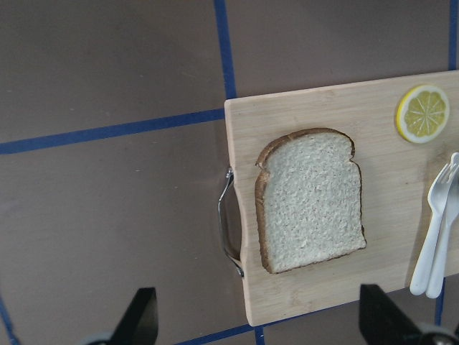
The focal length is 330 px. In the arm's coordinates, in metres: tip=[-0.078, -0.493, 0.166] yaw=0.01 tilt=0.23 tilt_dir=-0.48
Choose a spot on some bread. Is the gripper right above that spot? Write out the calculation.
Bread: at (308, 185)
Spot straight below the gripper: (208, 199)
Offset right in the picture: about 0.092 m
Offset up in the picture: about 0.014 m
Picture right, in the arm's axes = (cos(yaw), sin(yaw)) = (cos(0.01), sin(0.01)) = (1.000, 0.010)
Picture up, in the arm's axes = (-sin(yaw), cos(yaw)) = (-0.010, 1.000)
Move = offset right * picture right + offset up * picture up = 0.092 * (1.000, 0.010) + 0.014 * (-0.010, 1.000) = (0.092, 0.015) m
Goal = tip + move = (-0.078, -0.493) + (0.092, 0.015) = (0.014, -0.478) m
Distance to move = sqrt(0.092^2 + 0.015^2) = 0.093 m
Lined up (within 0.02 m)? 0.093 >= 0.02, so no
